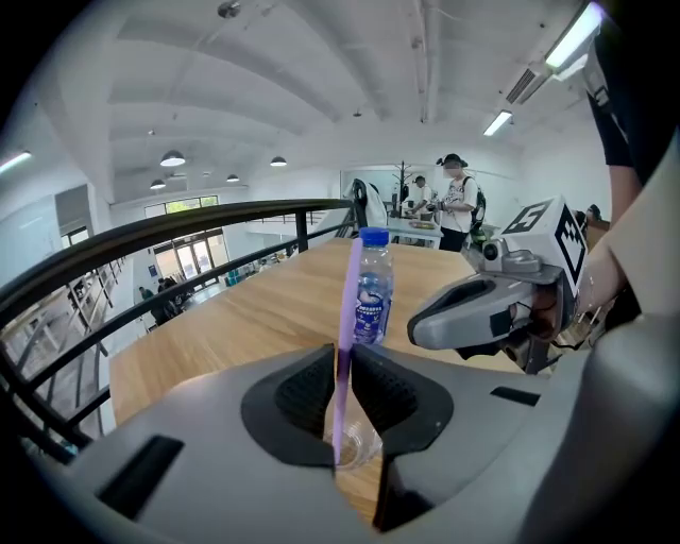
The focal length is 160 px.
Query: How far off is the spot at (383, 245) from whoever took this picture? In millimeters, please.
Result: about 208 mm
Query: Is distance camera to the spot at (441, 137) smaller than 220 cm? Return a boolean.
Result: false
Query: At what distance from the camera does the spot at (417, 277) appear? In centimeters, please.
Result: about 54.2 cm
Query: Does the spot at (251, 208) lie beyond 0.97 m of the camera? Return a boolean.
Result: false
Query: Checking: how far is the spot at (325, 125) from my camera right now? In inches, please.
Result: about 171.1 in
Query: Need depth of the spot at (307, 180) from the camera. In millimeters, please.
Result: about 5443 mm
